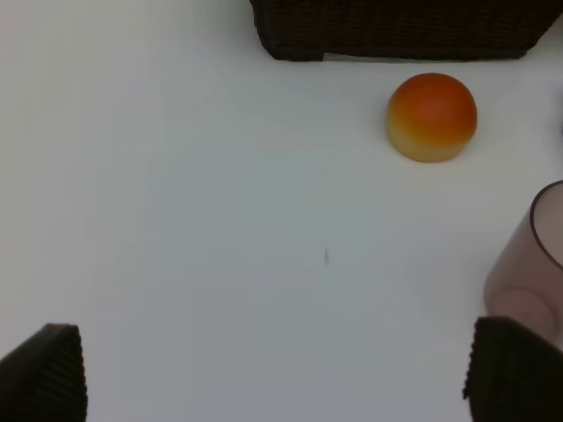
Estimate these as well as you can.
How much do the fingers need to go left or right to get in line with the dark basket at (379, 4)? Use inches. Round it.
Right: 4 in.
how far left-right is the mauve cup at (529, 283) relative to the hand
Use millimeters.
Right: 142 mm.
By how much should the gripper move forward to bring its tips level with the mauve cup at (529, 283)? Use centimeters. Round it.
About 18 cm.
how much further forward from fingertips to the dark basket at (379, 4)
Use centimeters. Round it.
About 38 cm.
